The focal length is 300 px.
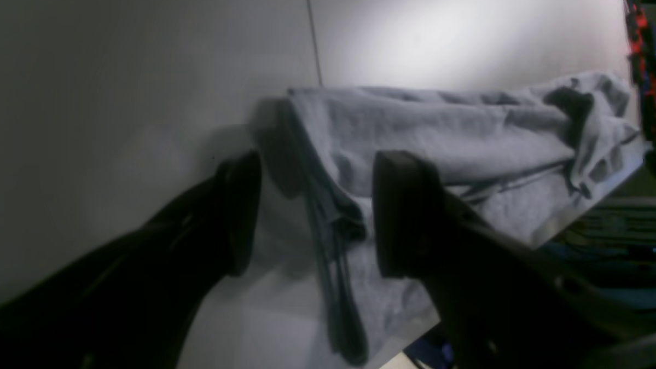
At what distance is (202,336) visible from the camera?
0.146 metres

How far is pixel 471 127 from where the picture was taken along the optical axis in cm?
25.2

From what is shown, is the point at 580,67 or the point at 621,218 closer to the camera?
the point at 580,67

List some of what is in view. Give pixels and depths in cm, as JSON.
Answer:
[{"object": "layered hem", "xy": [331, 225], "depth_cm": 18.3}]

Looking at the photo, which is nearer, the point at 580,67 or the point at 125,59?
the point at 125,59

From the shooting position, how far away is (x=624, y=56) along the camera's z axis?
64.4 cm

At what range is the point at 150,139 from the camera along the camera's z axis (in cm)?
13.5

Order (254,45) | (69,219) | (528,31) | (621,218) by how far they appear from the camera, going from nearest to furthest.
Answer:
1. (69,219)
2. (254,45)
3. (528,31)
4. (621,218)

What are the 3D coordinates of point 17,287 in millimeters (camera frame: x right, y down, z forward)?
(-117, 39, 109)

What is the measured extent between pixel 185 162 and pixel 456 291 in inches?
5.04

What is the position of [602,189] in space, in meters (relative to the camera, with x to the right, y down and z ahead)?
(0.499, 0.009, 0.538)

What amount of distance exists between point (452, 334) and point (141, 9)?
0.584 feet

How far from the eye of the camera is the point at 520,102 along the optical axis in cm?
31.8

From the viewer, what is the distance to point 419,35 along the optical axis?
0.803 feet

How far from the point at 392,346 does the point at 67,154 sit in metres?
0.234

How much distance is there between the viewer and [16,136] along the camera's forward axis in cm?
11.0

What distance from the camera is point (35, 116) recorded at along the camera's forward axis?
0.372 ft

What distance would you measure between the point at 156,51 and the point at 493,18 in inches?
13.00
